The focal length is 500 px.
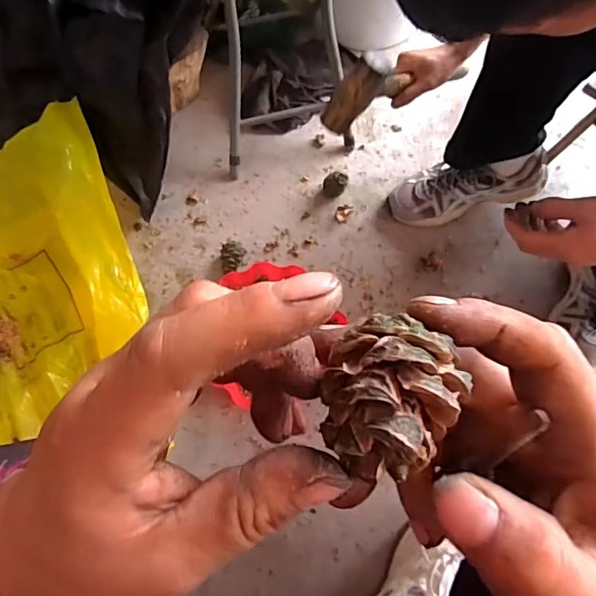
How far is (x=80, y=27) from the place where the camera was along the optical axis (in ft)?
2.591

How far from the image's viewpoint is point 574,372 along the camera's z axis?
6.69 inches

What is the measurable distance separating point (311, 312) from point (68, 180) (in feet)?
2.613

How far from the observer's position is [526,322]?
170 millimetres

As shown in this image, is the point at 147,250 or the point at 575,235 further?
the point at 147,250

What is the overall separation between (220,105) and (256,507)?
0.958 m

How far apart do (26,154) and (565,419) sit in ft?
3.012

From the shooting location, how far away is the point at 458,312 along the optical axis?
0.166 metres

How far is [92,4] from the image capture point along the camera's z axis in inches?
28.94

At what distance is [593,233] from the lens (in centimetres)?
47.7

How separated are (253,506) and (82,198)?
29.96 inches

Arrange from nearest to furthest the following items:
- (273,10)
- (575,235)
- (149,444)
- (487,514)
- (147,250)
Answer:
(149,444), (487,514), (575,235), (147,250), (273,10)

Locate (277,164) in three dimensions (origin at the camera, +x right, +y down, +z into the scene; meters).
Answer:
(-0.043, -0.262, 0.957)

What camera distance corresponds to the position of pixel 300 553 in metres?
0.756

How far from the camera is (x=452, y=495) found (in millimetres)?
157

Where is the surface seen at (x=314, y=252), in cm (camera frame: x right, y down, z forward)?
(2.6, -8.4, 89.8)

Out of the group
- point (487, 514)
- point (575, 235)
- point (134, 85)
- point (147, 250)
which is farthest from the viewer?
point (147, 250)

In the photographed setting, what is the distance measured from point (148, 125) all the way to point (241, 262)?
0.287 m

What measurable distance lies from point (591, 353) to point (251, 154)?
66.1 cm

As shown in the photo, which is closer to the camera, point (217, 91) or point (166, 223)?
point (166, 223)

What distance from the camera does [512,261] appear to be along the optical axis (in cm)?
91.2

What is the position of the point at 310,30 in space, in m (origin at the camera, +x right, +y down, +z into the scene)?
(0.027, -0.588, 1.054)

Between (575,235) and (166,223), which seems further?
(166,223)
